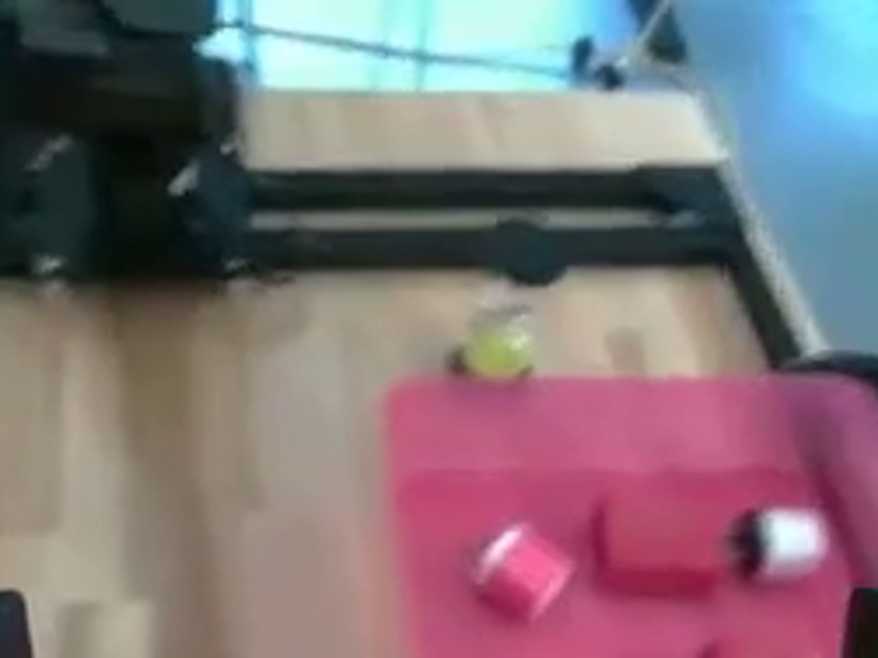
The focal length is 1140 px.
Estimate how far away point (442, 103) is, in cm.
81.5
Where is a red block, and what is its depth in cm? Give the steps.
Location: (662, 544)
Edges: (599, 539), (725, 539)
Size in pixels = 725 - 599 = 126 px
Physical size ≈ 6.4 cm
Depth = focal length * physical size / size in pixels = 1140 * 6.4 / 126 = 57.9 cm
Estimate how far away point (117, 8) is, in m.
0.281
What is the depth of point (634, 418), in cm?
60.5
